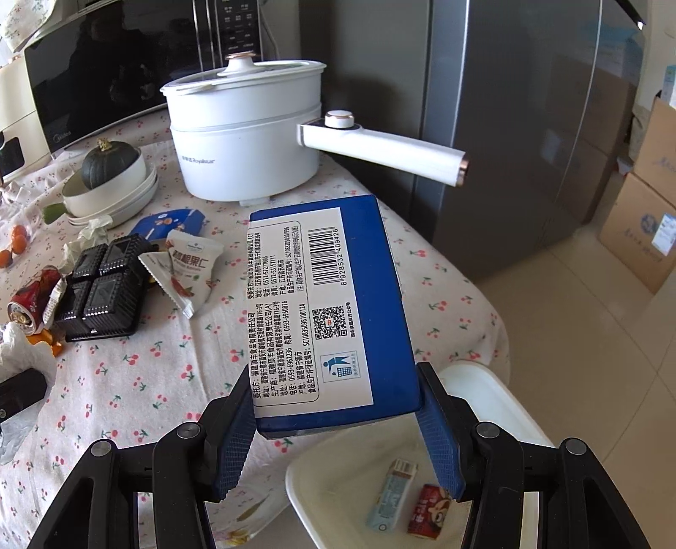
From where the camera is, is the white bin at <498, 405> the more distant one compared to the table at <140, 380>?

Yes

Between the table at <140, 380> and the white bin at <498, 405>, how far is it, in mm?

Looks like 339 millimeters.

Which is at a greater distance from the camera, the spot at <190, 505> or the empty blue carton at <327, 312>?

The farther one is the empty blue carton at <327, 312>.

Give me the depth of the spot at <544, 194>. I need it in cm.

It's about 59.2 centimeters away.

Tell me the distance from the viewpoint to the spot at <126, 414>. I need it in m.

It's roughly 0.184 meters from the lens.

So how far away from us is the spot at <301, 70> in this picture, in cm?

That's 29.9 centimeters.

